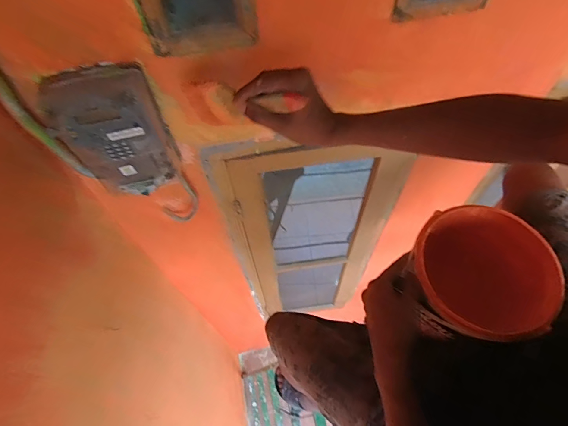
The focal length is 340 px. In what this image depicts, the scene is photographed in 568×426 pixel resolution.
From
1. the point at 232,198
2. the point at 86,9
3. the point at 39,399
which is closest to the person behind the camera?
the point at 86,9

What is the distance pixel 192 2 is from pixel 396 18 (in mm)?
299

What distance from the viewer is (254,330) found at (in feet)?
8.02

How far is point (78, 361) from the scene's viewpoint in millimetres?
546

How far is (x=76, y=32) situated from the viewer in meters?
0.43

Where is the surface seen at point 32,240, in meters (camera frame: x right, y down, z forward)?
(-0.382, 0.042, 0.514)

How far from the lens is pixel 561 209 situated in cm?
56.9

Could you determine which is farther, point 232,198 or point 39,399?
point 232,198

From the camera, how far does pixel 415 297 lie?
18.32 inches

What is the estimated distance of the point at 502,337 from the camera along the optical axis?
408 mm

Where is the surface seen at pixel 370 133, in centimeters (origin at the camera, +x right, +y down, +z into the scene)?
(10.9, -10.1, 42.7)

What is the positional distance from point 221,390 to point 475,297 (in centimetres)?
184.9

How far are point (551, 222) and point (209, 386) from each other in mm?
1825

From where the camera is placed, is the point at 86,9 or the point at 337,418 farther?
the point at 337,418

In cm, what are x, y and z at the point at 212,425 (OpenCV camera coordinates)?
(-36.3, 108.3, 172.9)

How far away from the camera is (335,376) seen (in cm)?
54.5

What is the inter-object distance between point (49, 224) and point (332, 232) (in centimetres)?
138.1

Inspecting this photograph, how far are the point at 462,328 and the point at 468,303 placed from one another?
32mm

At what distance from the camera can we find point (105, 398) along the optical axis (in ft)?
1.97

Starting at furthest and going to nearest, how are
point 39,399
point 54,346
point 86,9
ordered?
point 54,346 > point 39,399 > point 86,9

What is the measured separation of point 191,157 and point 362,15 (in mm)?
387

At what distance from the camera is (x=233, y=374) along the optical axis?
2.10 m

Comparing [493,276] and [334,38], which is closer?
[493,276]
